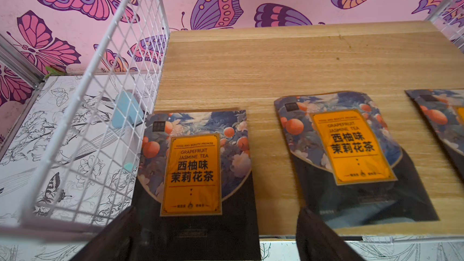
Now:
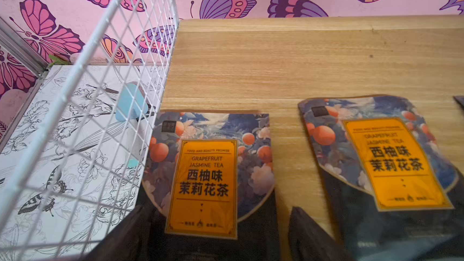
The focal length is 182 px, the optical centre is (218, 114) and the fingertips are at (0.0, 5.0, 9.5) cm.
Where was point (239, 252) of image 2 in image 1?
[224, 224]
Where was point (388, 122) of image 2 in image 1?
[348, 113]
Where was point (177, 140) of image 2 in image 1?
[166, 138]
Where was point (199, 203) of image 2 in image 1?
[189, 188]
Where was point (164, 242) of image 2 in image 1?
[160, 224]
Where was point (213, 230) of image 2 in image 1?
[201, 209]
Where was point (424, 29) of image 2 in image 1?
[383, 34]
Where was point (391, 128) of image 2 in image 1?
[350, 118]
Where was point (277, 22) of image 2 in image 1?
[257, 31]
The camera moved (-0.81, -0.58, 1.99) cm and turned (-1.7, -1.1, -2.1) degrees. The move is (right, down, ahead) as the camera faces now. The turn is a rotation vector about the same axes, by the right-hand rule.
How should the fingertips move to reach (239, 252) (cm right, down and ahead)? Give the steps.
Same point in image 1: (224, 224)
Lens distortion: small
With the camera's turn undone = (224, 224) rotated by (1.7, 1.1, 2.1) degrees = (223, 217)
Shift in y = 217 - 252 = -35 px
Pixels from centre = 217 - 114 = 103 px
Depth = (focal length * move down - pixels from centre * move ahead) / shift = (182 * (-0.58) - 103 * 1.99) / (-35) = (-105.56 - 204.97) / (-35) = -310.53 / (-35) = 8.9 cm
Right of the camera: about 1.1 cm
Down from the camera: about 6.3 cm
From the fingertips = (right, down, depth) - fingertips = (1.1, 6.3, 8.9) - (0.0, 5.0, 9.5) = (1.1, 1.3, -0.6) cm
If I closed now, would that point be between the fingertips? yes
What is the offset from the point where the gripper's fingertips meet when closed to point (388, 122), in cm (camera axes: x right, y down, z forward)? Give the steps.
Same point in image 1: (348, 113)
Lens distortion: small
With the camera's turn undone = (348, 113) rotated by (1.7, 1.1, 2.1) degrees = (353, 112)
Shift in x = 353 - 388 = -35 px
Pixels from centre = 353 - 218 = 135 px
Depth = (focal length * move right - pixels from centre * move ahead) / shift = (182 * (-0.81) - 135 * 1.99) / (-35) = (-147.42 - 268.65) / (-35) = -416.07 / (-35) = 11.9 cm
Right of the camera = (x - centre x) * depth / focal length = (388 - 218) * 11.9 / 182 = 11.1 cm
Down from the camera = (y - centre y) * depth / focal length = (122 - 114) * 11.9 / 182 = 0.5 cm
From the fingertips = (right, down, depth) - fingertips = (11.1, 0.5, 11.9) - (0.0, 5.0, 9.5) = (11.1, -4.5, 2.4) cm
If I closed now, would that point be between the fingertips? no
